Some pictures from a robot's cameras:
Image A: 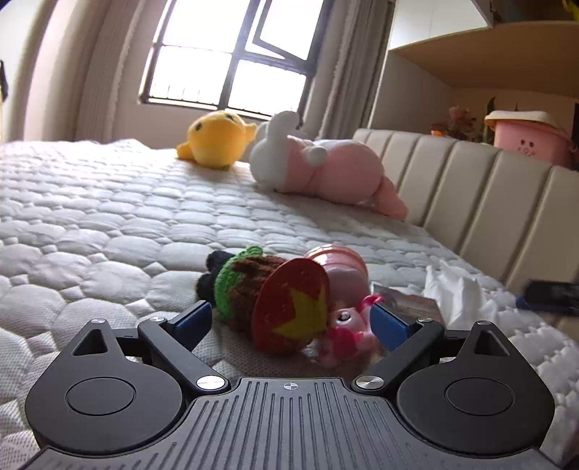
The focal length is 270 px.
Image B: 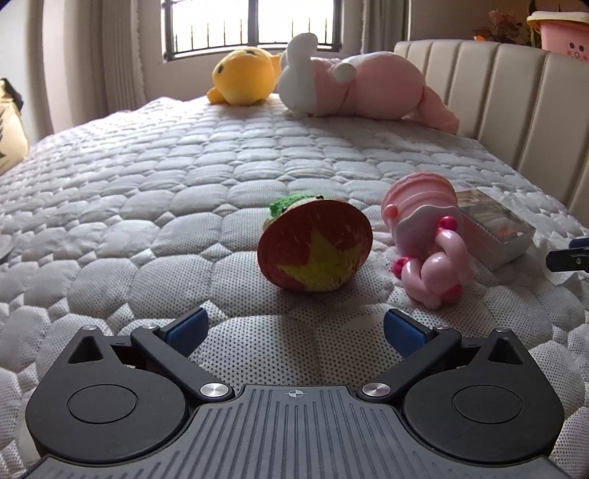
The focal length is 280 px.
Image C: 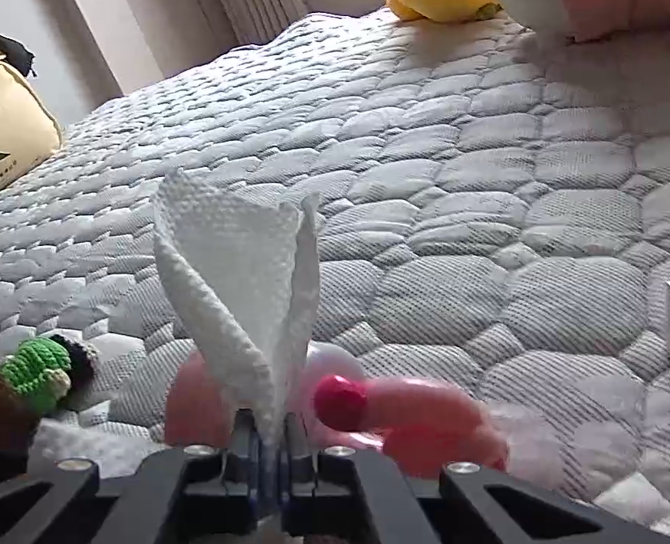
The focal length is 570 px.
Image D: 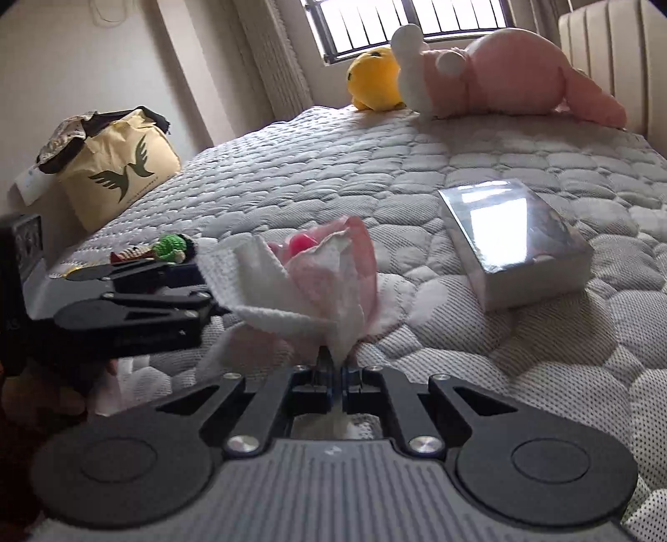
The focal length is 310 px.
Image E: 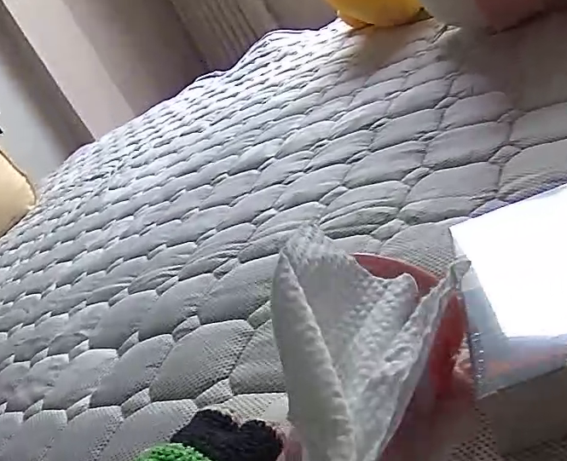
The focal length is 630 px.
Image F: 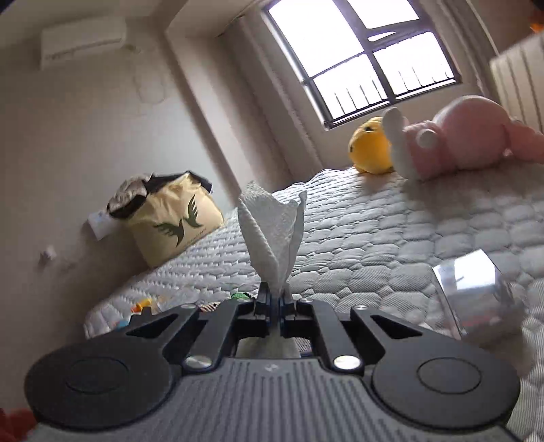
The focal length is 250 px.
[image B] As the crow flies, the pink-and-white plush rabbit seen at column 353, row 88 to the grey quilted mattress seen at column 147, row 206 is 551 millimetres.
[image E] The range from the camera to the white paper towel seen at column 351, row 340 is 148 millimetres.
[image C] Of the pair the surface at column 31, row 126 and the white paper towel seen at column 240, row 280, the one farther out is the surface at column 31, row 126.
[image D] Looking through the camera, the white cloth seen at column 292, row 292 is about 141 millimetres away.
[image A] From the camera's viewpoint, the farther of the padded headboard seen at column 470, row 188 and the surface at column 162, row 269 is the padded headboard seen at column 470, row 188.
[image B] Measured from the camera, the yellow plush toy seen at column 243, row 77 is 733 millimetres away.
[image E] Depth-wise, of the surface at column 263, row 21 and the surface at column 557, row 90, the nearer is the surface at column 557, row 90.
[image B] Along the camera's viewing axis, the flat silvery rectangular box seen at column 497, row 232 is 205 millimetres out.
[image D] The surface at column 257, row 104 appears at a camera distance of 2066 millimetres.
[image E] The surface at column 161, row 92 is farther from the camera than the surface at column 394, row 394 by 2202 millimetres.
